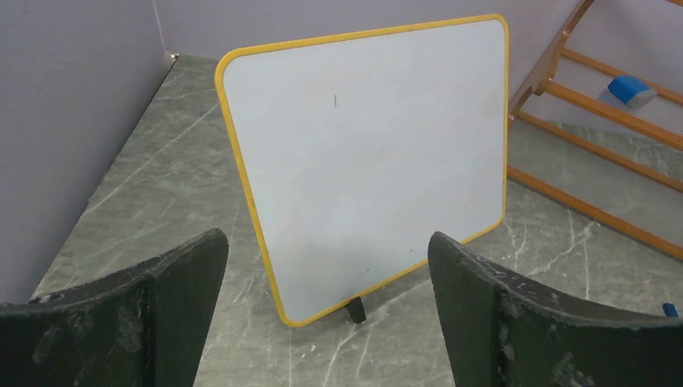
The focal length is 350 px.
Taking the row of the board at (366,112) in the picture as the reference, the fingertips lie below it.
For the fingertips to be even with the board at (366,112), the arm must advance 20 cm.
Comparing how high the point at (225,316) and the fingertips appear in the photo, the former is lower.
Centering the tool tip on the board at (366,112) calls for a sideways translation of 3 cm to the right.
